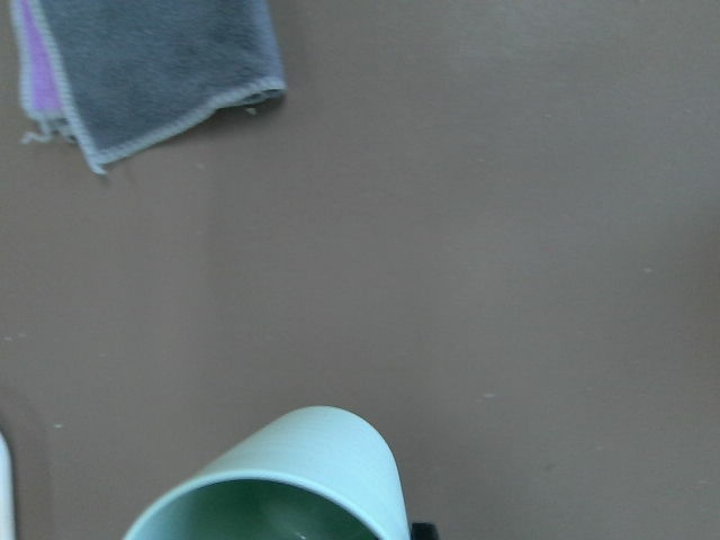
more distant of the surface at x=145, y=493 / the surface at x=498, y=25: The surface at x=145, y=493.
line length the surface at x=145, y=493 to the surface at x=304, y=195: 177mm.
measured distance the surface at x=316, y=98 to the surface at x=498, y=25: 89mm.
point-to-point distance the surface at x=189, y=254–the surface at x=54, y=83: 105mm.
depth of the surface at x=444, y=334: 247mm.
